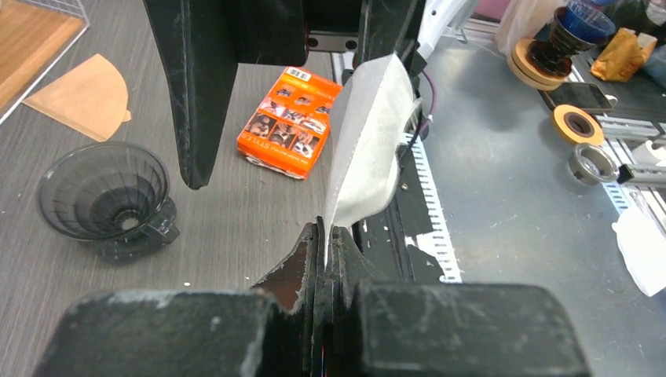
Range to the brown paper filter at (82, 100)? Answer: roughly 43.7 centimetres
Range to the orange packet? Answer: roughly 45.5 centimetres
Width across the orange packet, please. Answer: roughly 10.5 centimetres
